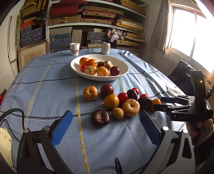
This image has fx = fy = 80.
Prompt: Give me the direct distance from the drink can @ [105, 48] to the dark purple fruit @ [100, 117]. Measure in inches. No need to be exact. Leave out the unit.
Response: 21

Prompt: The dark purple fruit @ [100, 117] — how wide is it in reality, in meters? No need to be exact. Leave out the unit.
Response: 0.04

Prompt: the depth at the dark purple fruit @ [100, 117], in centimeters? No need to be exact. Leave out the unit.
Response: 16

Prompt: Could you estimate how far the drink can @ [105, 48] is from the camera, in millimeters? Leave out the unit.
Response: 548

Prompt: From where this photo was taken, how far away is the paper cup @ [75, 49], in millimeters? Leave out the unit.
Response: 474

